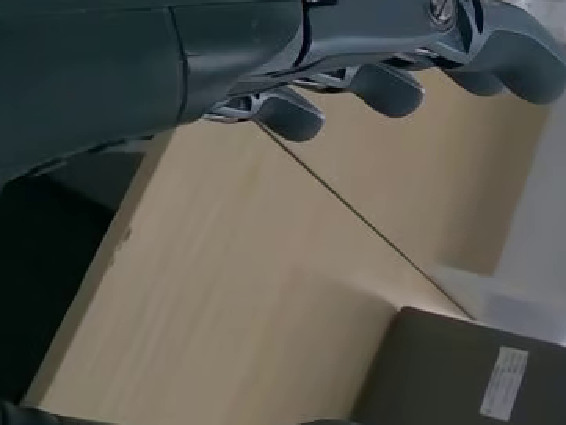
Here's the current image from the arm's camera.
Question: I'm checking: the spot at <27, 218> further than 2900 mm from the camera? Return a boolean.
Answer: False

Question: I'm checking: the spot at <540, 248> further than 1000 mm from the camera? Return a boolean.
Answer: False

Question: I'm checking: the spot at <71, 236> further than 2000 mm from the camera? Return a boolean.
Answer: False

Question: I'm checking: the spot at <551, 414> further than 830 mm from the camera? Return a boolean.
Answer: False

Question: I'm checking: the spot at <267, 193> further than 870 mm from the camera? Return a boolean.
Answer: False

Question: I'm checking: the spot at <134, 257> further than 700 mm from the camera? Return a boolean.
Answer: False

